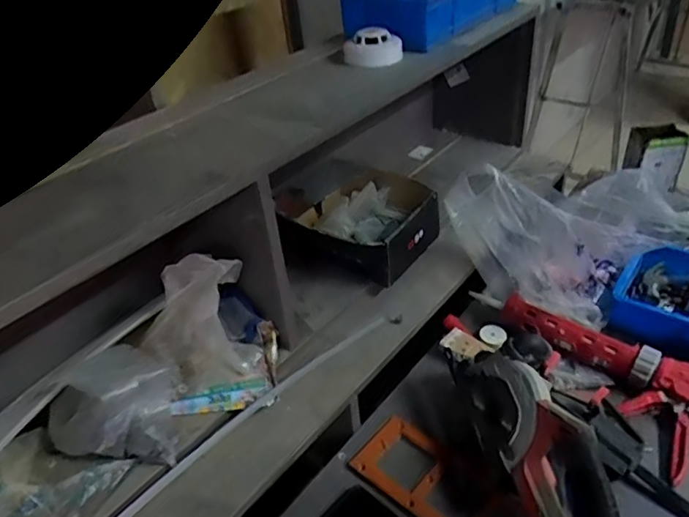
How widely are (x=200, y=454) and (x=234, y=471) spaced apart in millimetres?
49

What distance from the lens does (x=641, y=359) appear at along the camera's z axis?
88.5cm

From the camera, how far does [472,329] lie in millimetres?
1044

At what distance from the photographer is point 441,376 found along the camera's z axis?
0.904 meters

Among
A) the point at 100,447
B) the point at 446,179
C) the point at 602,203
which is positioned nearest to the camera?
the point at 100,447

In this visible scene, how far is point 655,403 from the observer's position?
33.38 inches

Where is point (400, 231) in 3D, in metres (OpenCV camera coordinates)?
(0.095, -0.045, 0.949)

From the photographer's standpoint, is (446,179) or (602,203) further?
(446,179)

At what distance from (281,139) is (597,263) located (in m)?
0.618

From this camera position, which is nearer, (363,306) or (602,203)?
(602,203)

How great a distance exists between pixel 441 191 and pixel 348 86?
396 mm

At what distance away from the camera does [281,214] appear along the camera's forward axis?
39.35 inches

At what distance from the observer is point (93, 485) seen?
0.670 meters

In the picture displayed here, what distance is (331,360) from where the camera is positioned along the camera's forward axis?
2.791 feet

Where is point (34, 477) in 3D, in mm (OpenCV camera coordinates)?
(-373, 263, 674)

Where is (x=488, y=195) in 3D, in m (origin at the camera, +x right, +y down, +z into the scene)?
(0.239, -0.104, 0.933)

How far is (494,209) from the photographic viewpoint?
36.87 inches

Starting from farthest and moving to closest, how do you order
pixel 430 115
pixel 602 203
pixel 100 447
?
pixel 430 115
pixel 602 203
pixel 100 447

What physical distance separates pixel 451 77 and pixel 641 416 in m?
0.870

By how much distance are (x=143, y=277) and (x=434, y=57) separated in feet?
2.123

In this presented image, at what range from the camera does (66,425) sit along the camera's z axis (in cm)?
71.1

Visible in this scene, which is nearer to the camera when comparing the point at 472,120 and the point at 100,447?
the point at 100,447

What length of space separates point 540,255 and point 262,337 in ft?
1.605
